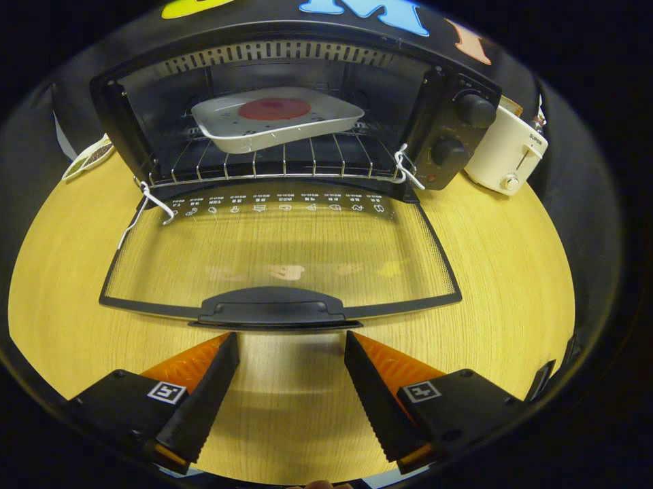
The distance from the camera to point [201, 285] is 15 cm.
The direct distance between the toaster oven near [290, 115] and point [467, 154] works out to 19 cm.
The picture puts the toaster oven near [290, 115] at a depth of 20 cm.
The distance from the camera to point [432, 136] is 16 cm.
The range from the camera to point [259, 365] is 13 cm.
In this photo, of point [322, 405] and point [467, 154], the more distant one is point [467, 154].
